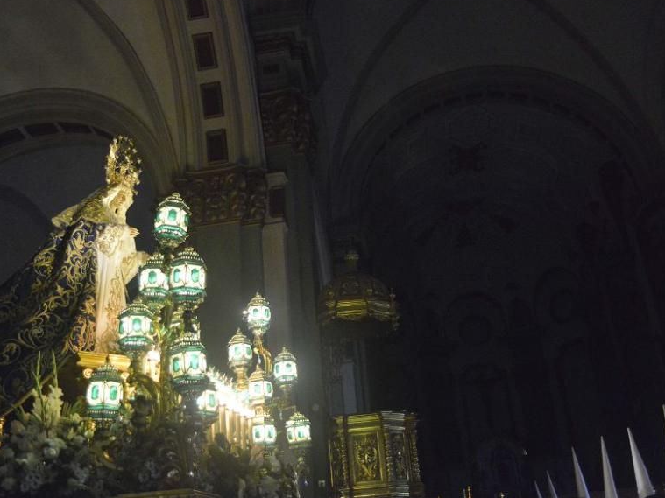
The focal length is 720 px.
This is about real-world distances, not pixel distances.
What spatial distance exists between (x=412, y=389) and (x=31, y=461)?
53.1 ft

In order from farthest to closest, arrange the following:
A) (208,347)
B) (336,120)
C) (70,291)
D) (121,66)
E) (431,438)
1. (431,438)
2. (336,120)
3. (121,66)
4. (208,347)
5. (70,291)

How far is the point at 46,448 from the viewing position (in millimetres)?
3533

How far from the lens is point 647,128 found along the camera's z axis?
40.3ft

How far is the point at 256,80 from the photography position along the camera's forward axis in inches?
325

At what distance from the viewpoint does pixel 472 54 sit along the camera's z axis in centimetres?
1279

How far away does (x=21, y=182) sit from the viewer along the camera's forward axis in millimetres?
10635

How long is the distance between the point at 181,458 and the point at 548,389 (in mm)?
17512

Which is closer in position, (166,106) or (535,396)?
(166,106)

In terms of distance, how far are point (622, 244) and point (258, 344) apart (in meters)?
11.4

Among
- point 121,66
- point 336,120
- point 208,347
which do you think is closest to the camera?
point 208,347

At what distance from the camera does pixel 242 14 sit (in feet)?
25.9

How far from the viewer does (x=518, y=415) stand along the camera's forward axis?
777 inches

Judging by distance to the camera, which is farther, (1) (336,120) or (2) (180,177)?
(1) (336,120)

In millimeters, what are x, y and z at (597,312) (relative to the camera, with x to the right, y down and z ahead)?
(6665, 1582, 18056)

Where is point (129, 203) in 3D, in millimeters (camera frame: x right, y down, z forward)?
(-1672, -376, 5926)

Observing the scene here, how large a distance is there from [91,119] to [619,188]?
1017 centimetres

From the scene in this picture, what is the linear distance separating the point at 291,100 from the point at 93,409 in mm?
5211

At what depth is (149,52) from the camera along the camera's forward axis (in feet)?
26.5

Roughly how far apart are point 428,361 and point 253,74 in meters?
13.6

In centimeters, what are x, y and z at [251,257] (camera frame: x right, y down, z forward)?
(-83, 9, 739)

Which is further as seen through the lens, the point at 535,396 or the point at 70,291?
the point at 535,396

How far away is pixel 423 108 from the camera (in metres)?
13.3
